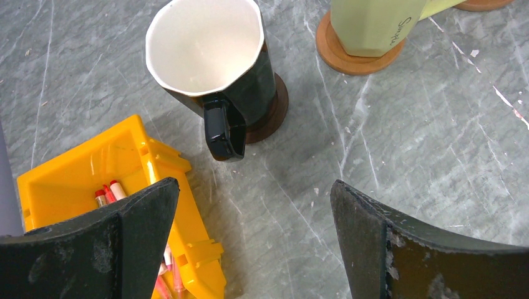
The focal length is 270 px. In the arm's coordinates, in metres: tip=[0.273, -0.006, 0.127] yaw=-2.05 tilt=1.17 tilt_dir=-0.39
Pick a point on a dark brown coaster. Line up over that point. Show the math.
Dark brown coaster: pixel (267, 124)
Where the gripper would land: (281, 202)
Gap right in the image ≈ -0.012 m
Gap up in the image ≈ 0.076 m
Image right, in the arm's axes = (cos(yaw), sin(yaw)) = (cos(-2.05), sin(-2.05)) = (-0.461, -0.887)
Image up, in the arm's axes = (-sin(yaw), cos(yaw)) = (0.887, -0.461)
Move = gap right × image right + gap up × image up = -0.012 × (-0.461, -0.887) + 0.076 × (0.887, -0.461) = (0.073, -0.024) m
New position = tip + move = (0.273, -0.006) + (0.073, -0.024) = (0.346, -0.030) m
Distance to move = √(0.073² + (-0.024)²) = 0.077 m
Lined up before the move (within 0.02 m)? 0.077 ≥ 0.02, so no
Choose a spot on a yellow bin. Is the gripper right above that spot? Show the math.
Yellow bin: pixel (121, 156)
Where the gripper would land: (281, 202)
Gap right in the image ≈ -0.143 m
Gap up in the image ≈ 0.039 m
Image right, in the arm's axes = (cos(yaw), sin(yaw)) = (cos(-2.05), sin(-2.05)) = (-0.461, -0.887)
Image up, in the arm's axes = (-sin(yaw), cos(yaw)) = (0.887, -0.461)
Move = gap right × image right + gap up × image up = -0.143 × (-0.461, -0.887) + 0.039 × (0.887, -0.461) = (0.101, 0.109) m
New position = tip + move = (0.273, -0.006) + (0.101, 0.109) = (0.374, 0.103) m
Distance to move = √(0.101² + 0.109²) = 0.149 m
Lined up (within 0.02 m)? 0.149 ≥ 0.02, so no
